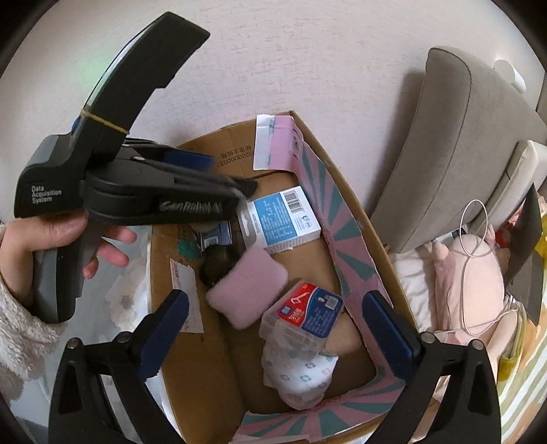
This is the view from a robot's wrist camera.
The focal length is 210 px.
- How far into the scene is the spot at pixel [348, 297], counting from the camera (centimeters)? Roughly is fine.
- 19 centimeters.
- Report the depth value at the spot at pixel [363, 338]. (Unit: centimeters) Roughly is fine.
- 18 centimeters.
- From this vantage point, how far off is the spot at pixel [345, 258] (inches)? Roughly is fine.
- 7 inches.
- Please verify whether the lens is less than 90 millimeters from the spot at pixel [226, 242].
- Nope.
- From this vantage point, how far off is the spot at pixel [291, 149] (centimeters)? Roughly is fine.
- 26 centimeters.
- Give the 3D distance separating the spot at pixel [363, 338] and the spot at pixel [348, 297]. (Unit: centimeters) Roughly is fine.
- 5 centimeters.
